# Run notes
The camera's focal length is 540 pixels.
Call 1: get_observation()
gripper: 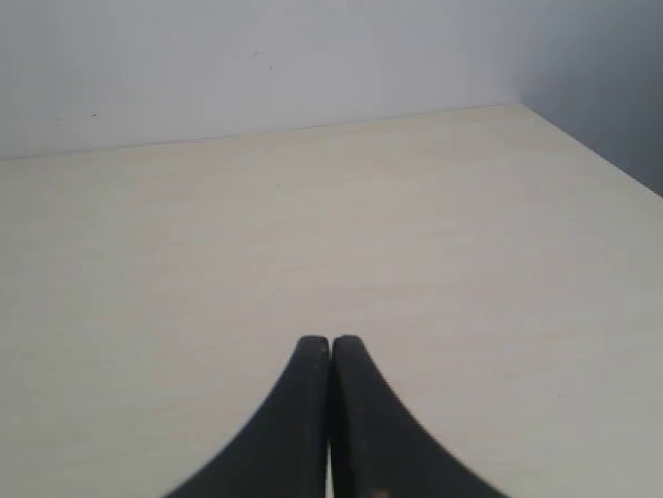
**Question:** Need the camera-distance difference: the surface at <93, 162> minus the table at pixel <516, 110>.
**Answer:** Around -11 centimeters, I think.

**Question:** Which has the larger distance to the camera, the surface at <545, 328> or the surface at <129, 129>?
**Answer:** The surface at <129, 129> sits farther back.

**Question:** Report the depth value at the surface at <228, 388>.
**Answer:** The camera is 35 centimeters from the surface at <228, 388>.

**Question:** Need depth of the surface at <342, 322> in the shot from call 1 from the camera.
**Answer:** Approximately 40 centimeters.

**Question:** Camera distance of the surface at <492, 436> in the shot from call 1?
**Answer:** Estimated at 32 centimeters.

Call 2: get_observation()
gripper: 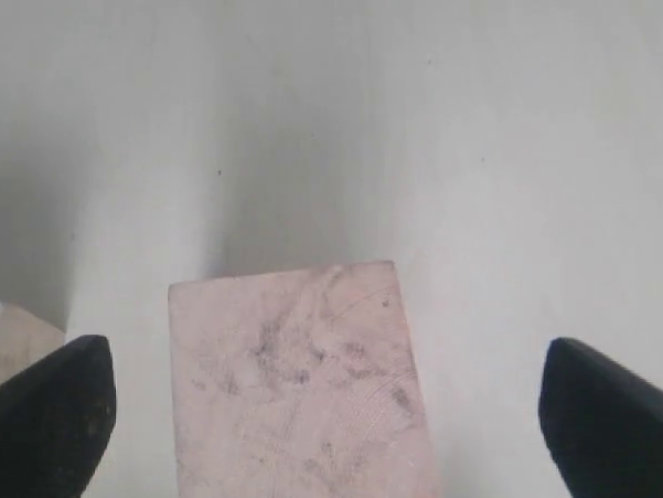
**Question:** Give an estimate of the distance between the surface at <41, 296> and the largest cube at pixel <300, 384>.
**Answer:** The distance is about 15 centimeters.

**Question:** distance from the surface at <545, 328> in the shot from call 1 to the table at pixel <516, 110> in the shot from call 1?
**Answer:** The distance is about 41 centimeters.

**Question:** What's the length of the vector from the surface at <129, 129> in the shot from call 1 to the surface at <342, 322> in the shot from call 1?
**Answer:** roughly 39 centimeters

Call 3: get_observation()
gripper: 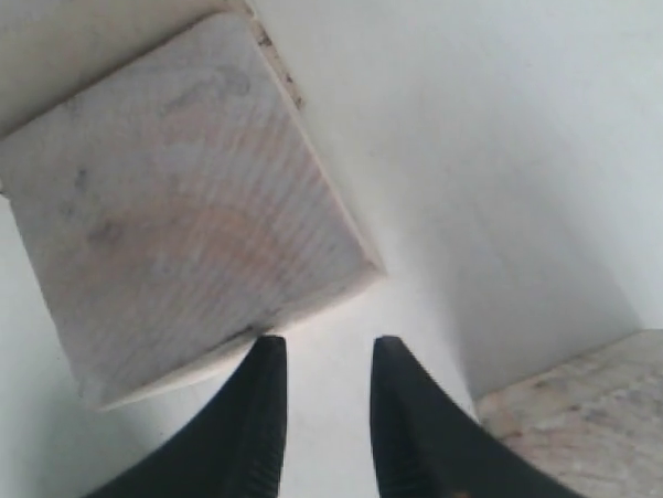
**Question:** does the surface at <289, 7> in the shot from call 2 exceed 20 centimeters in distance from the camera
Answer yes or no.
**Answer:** Yes

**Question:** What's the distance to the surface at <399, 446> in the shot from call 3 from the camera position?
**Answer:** The surface at <399, 446> in the shot from call 3 sits about 9 centimeters away.

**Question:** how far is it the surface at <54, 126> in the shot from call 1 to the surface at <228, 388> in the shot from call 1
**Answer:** About 42 centimeters.

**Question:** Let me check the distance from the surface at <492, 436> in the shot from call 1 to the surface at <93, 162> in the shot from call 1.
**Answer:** About 50 centimeters, straight-line.

